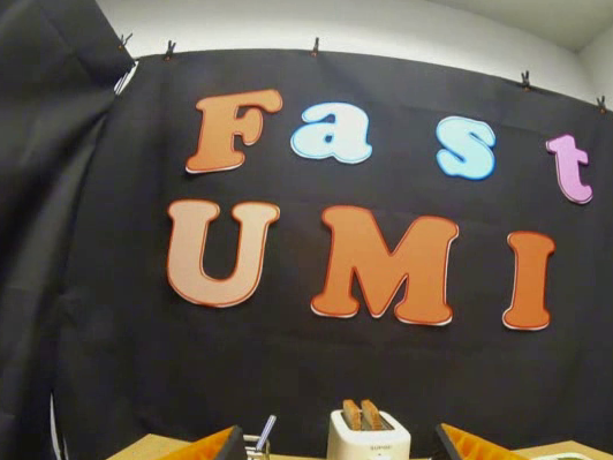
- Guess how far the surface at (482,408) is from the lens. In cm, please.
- 73.5 cm
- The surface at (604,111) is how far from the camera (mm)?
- 1187 mm
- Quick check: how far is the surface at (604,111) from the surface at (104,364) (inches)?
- 81.5 in
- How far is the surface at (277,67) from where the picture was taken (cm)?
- 118.3 cm
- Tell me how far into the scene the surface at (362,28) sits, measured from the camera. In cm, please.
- 168.6 cm
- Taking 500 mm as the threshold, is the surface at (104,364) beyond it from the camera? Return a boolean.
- True
